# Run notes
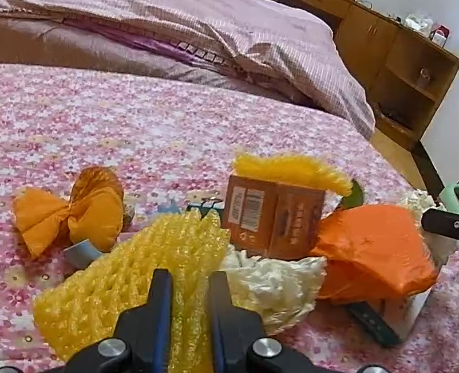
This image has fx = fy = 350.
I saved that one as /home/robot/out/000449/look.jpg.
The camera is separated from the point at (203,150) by 0.315 m.
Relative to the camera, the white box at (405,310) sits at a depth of 0.205 m.
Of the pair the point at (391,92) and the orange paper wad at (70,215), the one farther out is the point at (391,92).
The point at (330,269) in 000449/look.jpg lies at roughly 0.201 m from the camera.
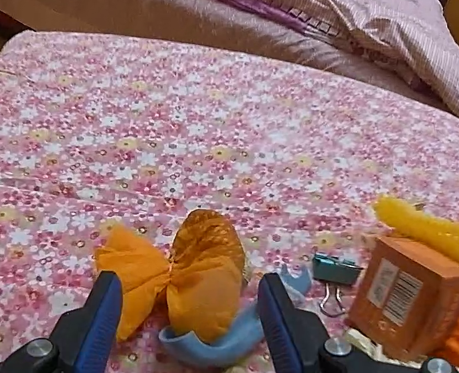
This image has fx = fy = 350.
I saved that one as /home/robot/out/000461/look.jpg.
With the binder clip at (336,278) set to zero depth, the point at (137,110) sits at 0.060 m.
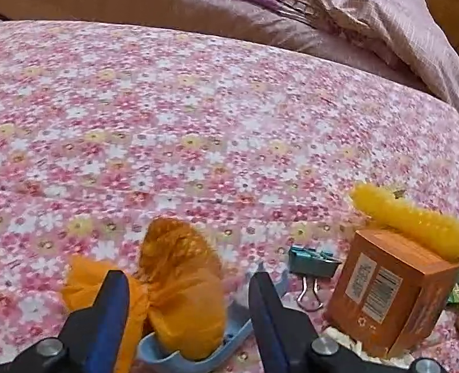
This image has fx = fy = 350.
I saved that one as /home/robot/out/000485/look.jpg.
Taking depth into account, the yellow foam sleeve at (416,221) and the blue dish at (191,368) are 0.124 m apart.
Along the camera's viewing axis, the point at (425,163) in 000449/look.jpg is 2.157 m out.
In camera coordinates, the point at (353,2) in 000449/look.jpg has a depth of 2.649 m.
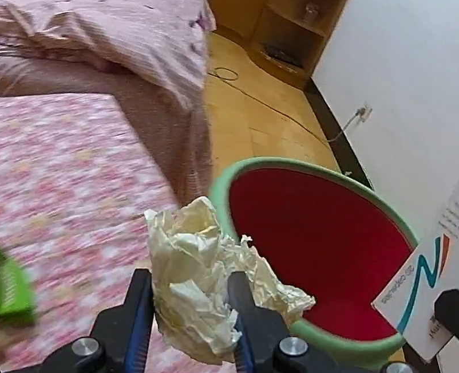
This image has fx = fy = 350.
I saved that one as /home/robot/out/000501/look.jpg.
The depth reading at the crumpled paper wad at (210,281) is 0.099 m.
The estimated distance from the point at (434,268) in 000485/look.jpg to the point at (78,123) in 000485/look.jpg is 0.213 m.
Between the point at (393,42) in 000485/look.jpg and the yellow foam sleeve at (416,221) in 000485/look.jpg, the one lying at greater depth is the point at (393,42) in 000485/look.jpg.
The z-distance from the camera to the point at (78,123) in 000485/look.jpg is 0.208 m.
